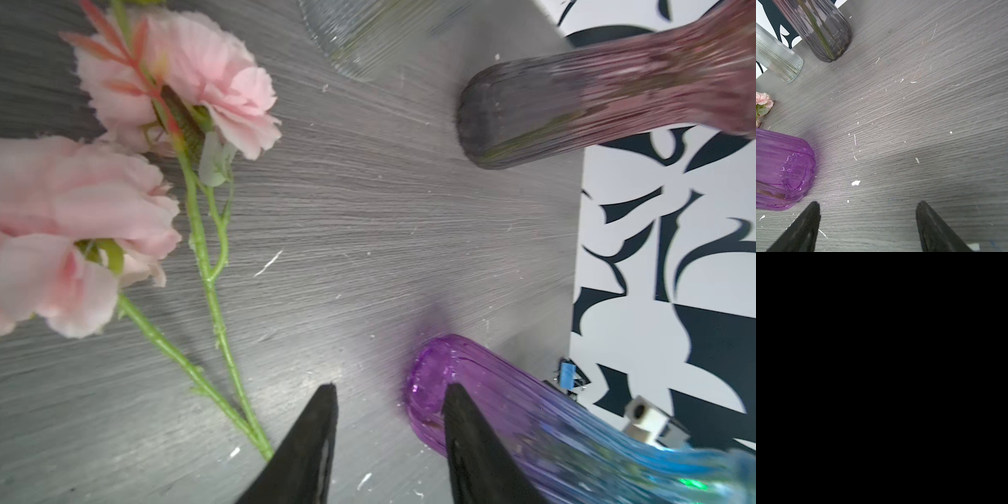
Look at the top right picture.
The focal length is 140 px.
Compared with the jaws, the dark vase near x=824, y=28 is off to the left.
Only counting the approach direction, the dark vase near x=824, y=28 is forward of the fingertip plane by 25 cm.
